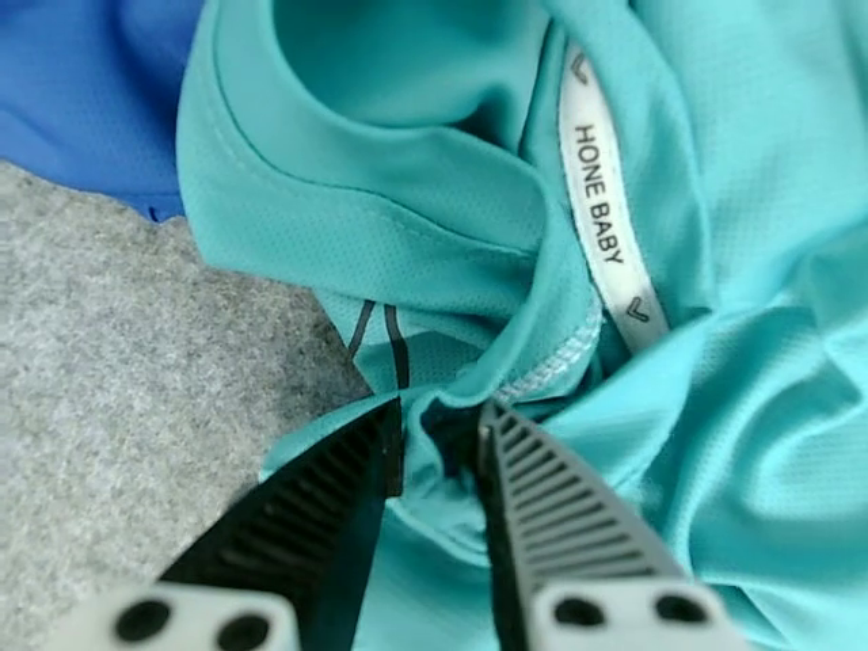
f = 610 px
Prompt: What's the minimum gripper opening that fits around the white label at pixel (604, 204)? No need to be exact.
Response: 1 centimetre

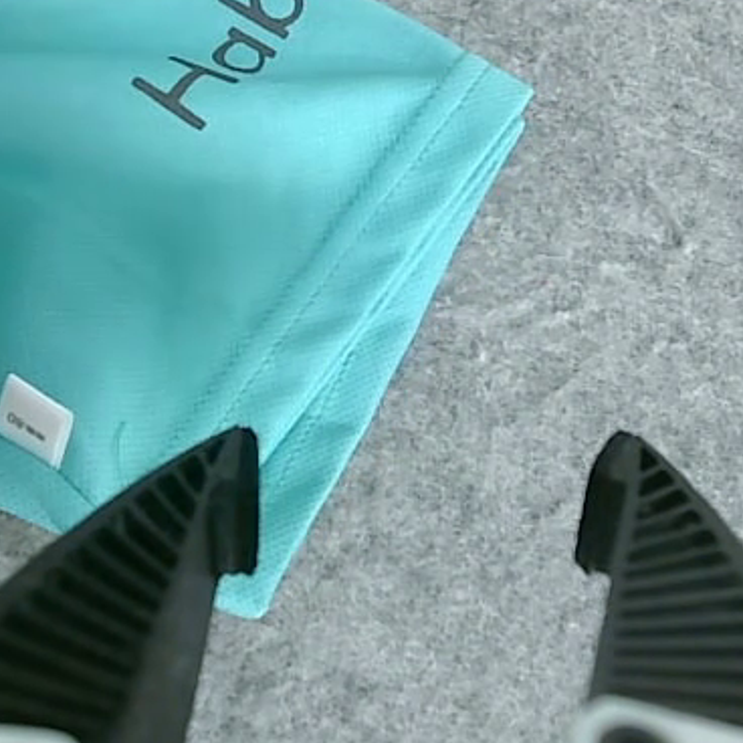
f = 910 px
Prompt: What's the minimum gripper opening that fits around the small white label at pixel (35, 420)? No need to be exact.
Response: 1 centimetre

